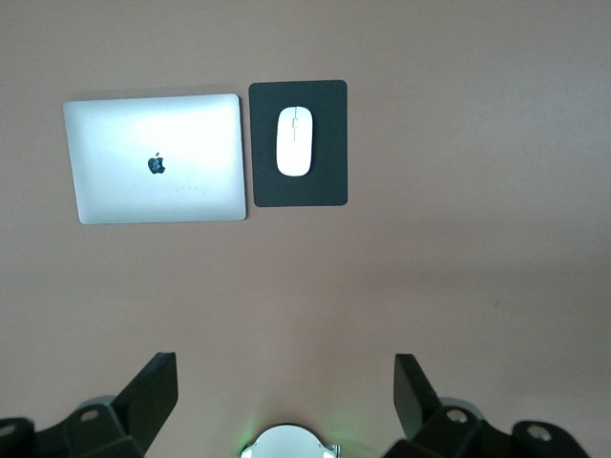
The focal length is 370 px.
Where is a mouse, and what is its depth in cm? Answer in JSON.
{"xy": [296, 126], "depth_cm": 60.3}
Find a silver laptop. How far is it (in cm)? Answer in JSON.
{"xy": [154, 159], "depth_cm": 63.7}
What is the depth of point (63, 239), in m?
0.674
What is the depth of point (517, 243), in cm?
64.9
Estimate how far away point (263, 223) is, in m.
0.656
